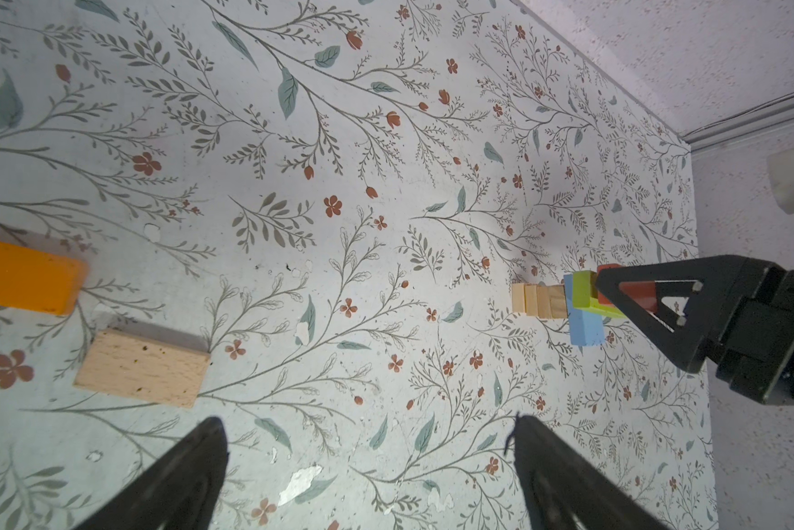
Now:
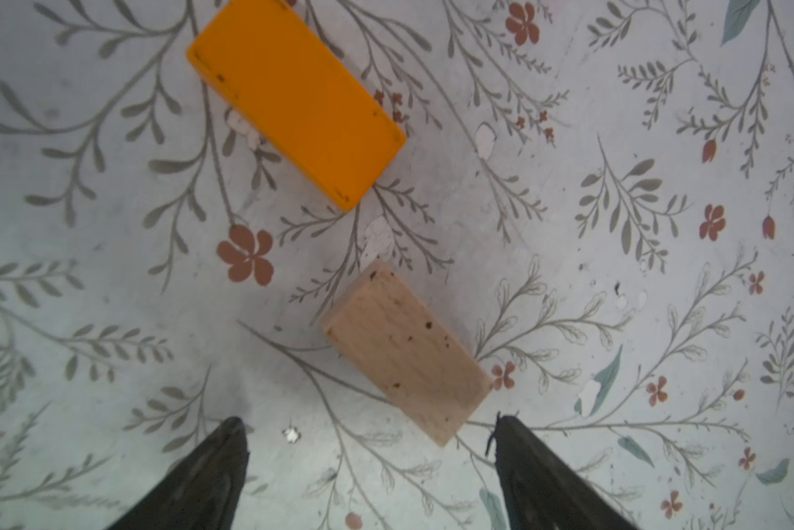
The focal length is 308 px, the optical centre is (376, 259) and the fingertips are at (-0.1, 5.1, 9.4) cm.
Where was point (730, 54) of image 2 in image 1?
[294, 121]
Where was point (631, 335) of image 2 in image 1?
[312, 287]
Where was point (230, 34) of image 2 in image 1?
out of view
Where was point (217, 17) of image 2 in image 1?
out of view
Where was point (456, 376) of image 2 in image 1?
[179, 366]
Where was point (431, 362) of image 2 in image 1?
[157, 366]
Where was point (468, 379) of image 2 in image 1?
[188, 363]
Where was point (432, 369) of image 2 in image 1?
[160, 369]
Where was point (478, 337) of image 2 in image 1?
[205, 336]
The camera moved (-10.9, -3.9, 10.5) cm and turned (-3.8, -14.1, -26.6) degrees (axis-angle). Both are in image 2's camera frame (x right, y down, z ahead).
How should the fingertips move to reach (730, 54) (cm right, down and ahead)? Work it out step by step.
Same point in image 1: (294, 121)
Lens distortion: small
Without the rotation = (294, 121) rotated by (3.8, 14.1, 26.6) degrees = (444, 92)
Parallax in x = 444 − 730 = -286 px
Pixels from centre = 444 − 376 = 68 px
Depth = (focal length × move right − pixels from centre × move ahead) ÷ parallax = (308 × (-10.9) − 68 × 10.5) ÷ (-286) = (-3357.2 − 714) ÷ (-286) = -4071.2 ÷ (-286) = 14.2 cm
Right of the camera ≈ 16.4 cm
Down from the camera ≈ -8.8 cm
Offset = (right, down, depth) − fingertips = (16.4, -8.8, 14.2) − (-0.1, 5.1, 9.4) = (16.5, -13.9, 4.8) cm
If I closed now, would that point be between the fingertips? no
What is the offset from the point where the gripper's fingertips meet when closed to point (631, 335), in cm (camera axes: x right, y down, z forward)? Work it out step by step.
Same point in image 1: (312, 287)
Lens distortion: small
Without the rotation = (312, 287) rotated by (3.8, 14.1, 26.6) degrees = (385, 253)
Parallax in x = 385 − 631 = -246 px
Pixels from centre = 385 − 376 = 9 px
Depth = (focal length × move right − pixels from centre × move ahead) ÷ parallax = (308 × (-10.9) − 9 × 10.5) ÷ (-246) = (-3357.2 − 94.5) ÷ (-246) = -3451.7 ÷ (-246) = 14.0 cm
Right of the camera ≈ 11.7 cm
Down from the camera ≈ 3.2 cm
Offset = (right, down, depth) − fingertips = (11.7, 3.2, 14.0) − (-0.1, 5.1, 9.4) = (11.8, -1.9, 4.6) cm
If I closed now, would that point be between the fingertips? no
